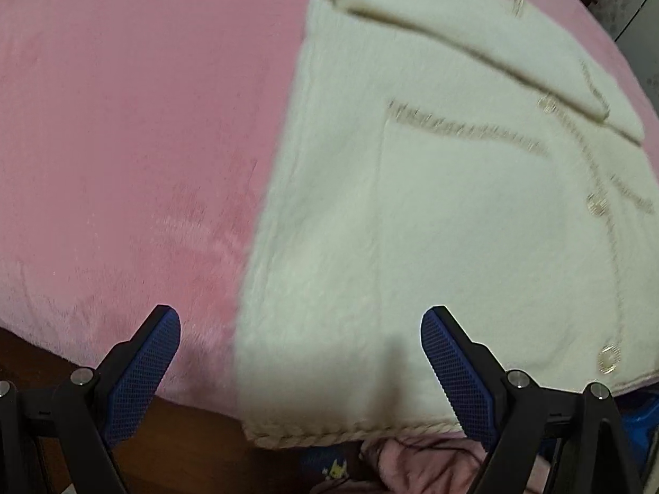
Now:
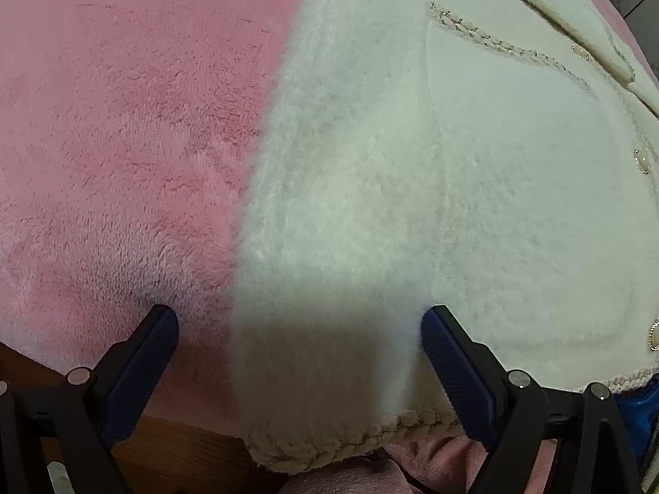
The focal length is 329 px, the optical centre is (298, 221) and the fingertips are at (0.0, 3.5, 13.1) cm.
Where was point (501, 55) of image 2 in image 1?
[449, 137]
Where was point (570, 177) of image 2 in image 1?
[507, 239]
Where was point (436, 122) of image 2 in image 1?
[380, 210]
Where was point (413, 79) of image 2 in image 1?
[367, 175]
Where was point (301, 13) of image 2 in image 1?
[283, 134]
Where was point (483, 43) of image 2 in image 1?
[434, 129]
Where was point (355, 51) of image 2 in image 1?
[322, 162]
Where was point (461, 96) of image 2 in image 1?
[407, 187]
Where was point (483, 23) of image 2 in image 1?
[438, 107]
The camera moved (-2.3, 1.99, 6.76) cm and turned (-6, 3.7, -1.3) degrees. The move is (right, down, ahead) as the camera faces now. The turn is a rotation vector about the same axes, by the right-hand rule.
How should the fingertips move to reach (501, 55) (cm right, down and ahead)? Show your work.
Same point in image 1: (449, 137)
Lens distortion: too large to triangulate
Estimated depth ~ 16.1 cm
Right of the camera ~ 13.0 cm
Down from the camera ~ -10.7 cm
From the fingertips = (right, down, depth) - fingertips = (13.0, -10.7, 16.1) - (0.0, 3.5, 13.1) = (13.0, -14.2, 3.0) cm
Between the fingers? no
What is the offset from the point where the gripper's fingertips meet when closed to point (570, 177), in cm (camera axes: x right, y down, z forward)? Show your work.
Same point in image 1: (507, 239)
Lens distortion: too large to triangulate
Estimated depth ~ 14.5 cm
Right of the camera ~ 16.3 cm
Down from the camera ~ -2.7 cm
From the fingertips = (right, down, depth) - fingertips = (16.3, -2.7, 14.5) - (0.0, 3.5, 13.1) = (16.3, -6.2, 1.4) cm
Between the fingers? no
